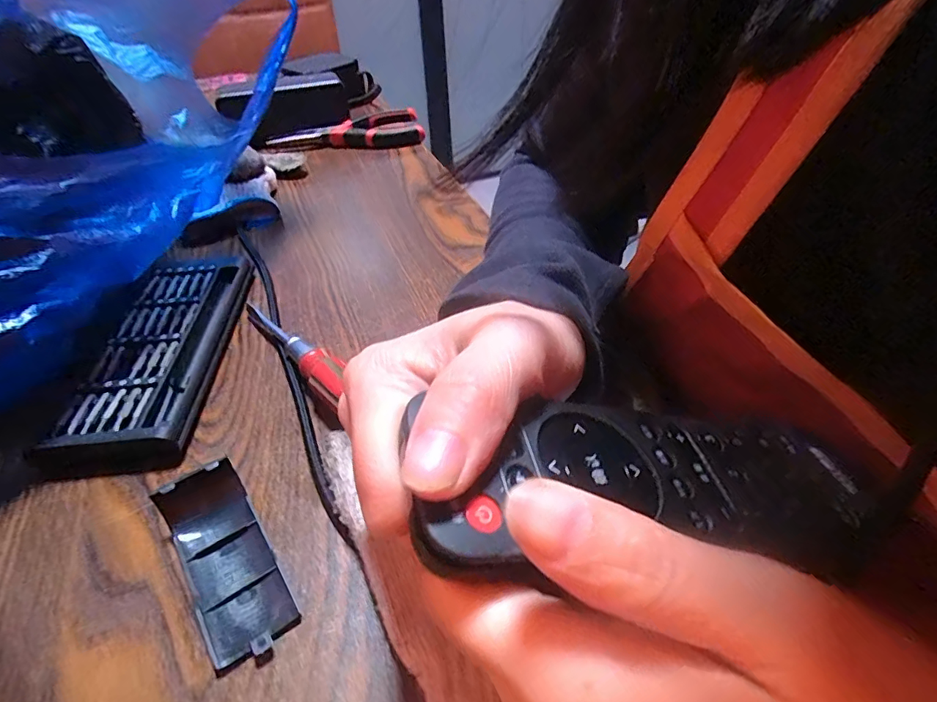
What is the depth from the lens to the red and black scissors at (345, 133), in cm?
50.7
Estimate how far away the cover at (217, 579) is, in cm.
18.2
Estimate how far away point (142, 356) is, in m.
0.271
